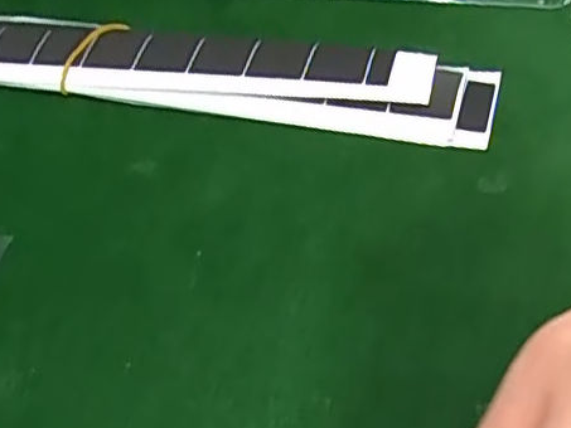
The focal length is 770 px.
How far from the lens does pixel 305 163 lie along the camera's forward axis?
11.37 inches

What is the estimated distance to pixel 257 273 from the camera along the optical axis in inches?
9.81

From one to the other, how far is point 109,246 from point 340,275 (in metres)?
0.082

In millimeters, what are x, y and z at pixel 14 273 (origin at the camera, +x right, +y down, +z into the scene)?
(-92, 20, 257)

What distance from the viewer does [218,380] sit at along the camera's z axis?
0.722 ft

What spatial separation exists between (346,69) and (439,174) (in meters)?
0.079

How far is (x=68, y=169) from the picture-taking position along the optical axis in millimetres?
297

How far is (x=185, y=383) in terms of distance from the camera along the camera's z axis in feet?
0.722

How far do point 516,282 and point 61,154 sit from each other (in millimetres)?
178

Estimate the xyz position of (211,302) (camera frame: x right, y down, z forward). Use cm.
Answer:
(-2.3, 2.8, 24.2)

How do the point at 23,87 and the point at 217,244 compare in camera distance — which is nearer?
the point at 217,244

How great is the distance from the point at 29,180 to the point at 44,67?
0.235 feet

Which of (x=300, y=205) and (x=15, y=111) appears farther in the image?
(x=15, y=111)

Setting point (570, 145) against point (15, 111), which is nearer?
point (570, 145)

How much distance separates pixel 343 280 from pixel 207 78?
0.390 ft

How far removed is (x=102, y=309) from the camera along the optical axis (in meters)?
0.243

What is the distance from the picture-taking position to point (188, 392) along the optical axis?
0.714 feet

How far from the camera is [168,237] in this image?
0.877ft

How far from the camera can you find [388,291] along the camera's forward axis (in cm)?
23.9

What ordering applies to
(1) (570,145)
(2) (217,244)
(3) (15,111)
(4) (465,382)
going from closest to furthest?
1. (4) (465,382)
2. (2) (217,244)
3. (1) (570,145)
4. (3) (15,111)

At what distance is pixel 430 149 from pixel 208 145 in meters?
0.086

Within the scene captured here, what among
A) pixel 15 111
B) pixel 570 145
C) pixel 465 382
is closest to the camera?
pixel 465 382

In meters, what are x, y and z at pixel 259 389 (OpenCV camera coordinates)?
(-0.007, 0.050, 0.217)
